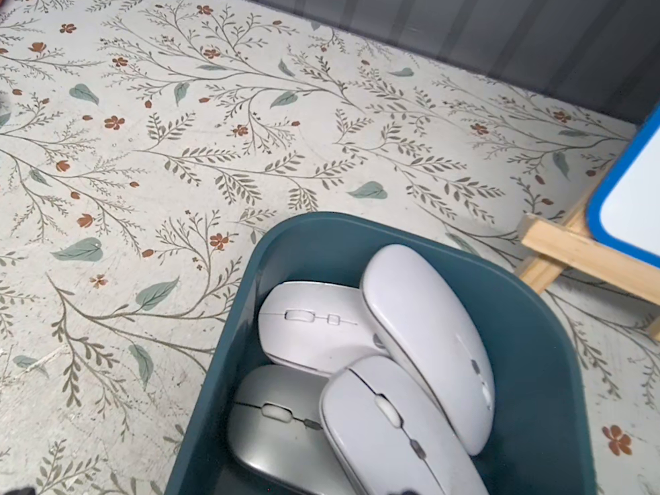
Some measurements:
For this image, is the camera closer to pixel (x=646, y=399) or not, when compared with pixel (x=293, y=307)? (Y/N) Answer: N
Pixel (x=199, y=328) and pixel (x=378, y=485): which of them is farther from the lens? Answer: pixel (x=199, y=328)
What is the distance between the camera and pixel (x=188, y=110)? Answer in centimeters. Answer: 38.6 centimeters
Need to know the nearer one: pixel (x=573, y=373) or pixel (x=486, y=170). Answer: pixel (x=573, y=373)
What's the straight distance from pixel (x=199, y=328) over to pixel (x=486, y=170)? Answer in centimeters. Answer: 28.5 centimeters
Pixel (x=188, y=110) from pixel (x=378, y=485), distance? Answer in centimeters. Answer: 31.2 centimeters
